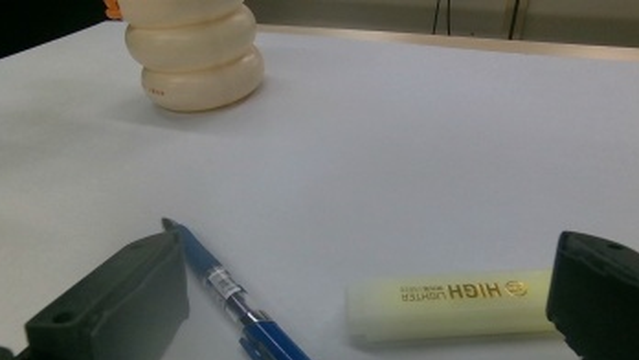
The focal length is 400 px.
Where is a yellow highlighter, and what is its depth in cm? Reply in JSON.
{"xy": [478, 303], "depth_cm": 14.3}
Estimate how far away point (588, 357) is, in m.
0.08
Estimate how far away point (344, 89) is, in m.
0.33
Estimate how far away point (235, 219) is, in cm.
21.3
